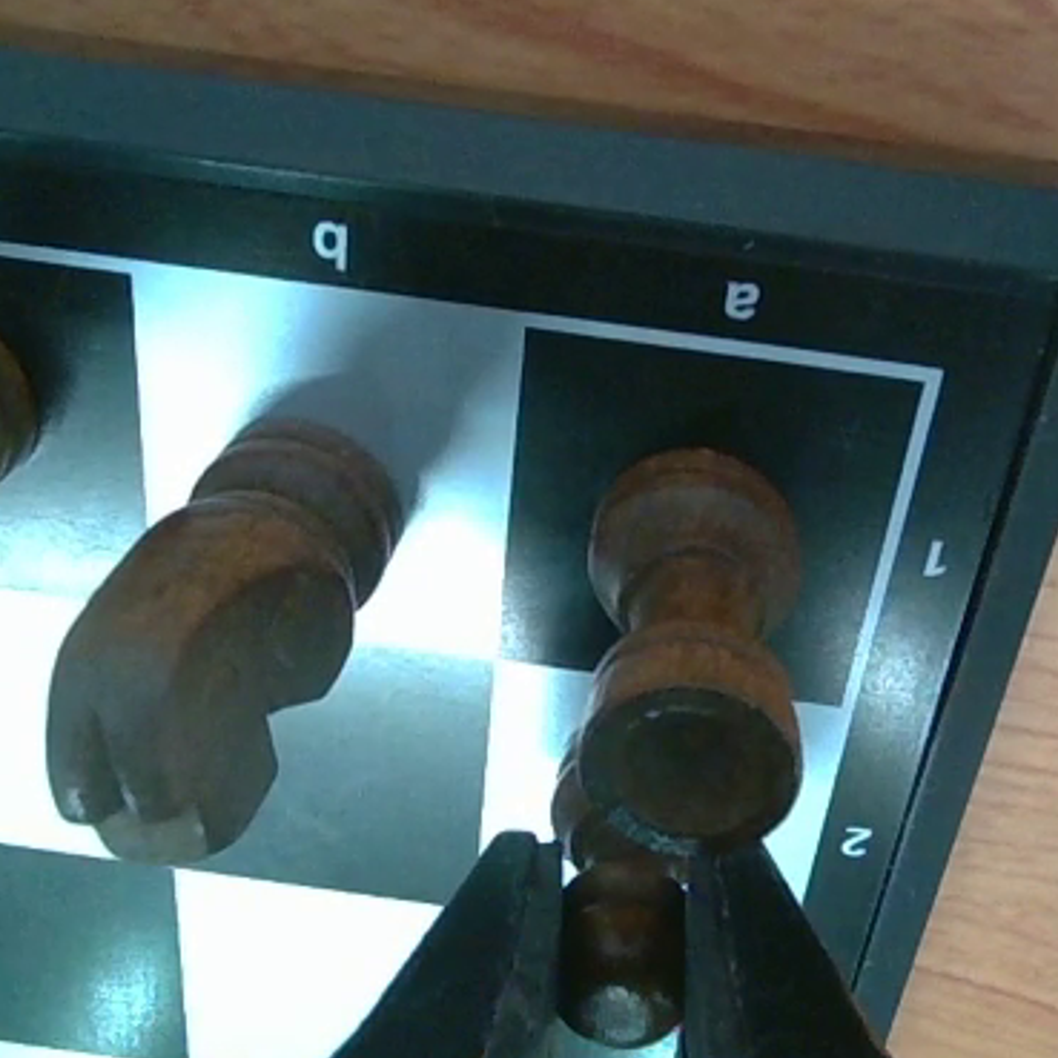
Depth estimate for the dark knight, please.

69 mm

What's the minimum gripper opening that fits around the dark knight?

16 mm

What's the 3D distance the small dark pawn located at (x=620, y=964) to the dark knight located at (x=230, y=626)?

38 mm

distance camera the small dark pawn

82 mm

